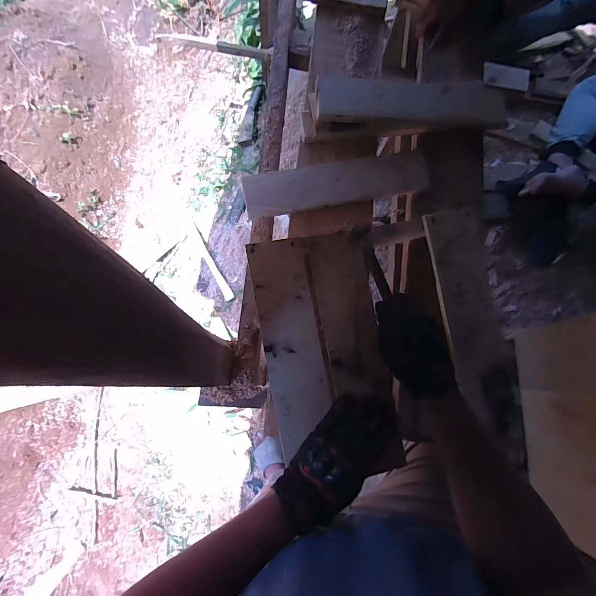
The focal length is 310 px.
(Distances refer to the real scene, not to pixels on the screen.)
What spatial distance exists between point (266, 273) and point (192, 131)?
2141 millimetres

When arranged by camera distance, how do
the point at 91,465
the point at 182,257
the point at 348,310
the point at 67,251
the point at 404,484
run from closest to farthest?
the point at 67,251 < the point at 348,310 < the point at 404,484 < the point at 91,465 < the point at 182,257

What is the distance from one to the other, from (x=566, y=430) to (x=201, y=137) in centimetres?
240.6

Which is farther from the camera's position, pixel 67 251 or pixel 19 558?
pixel 19 558

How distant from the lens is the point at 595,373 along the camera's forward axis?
820 mm

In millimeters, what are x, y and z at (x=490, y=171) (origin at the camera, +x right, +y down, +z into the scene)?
(853, -557, 1391)

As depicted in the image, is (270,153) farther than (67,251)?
Yes

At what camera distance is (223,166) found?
198.3 centimetres

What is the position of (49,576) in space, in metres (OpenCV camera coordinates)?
(-1.115, 1.249, 1.409)

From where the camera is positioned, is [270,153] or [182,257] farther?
[182,257]

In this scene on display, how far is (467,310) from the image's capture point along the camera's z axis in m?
0.533

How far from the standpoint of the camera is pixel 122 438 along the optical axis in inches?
61.76

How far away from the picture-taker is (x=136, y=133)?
221.6 centimetres

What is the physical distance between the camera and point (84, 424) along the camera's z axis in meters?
1.606

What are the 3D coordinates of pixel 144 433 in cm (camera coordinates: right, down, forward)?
(-76.1, 66.9, 155.3)

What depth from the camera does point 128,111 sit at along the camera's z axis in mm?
2249

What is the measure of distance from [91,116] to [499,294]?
269.0cm

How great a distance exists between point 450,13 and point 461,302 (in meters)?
0.695

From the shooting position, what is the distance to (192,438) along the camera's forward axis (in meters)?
1.507

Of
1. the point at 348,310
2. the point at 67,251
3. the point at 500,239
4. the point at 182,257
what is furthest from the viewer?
the point at 182,257

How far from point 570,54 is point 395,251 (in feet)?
6.634

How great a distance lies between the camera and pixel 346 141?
26.33 inches

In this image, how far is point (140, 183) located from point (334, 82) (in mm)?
1928
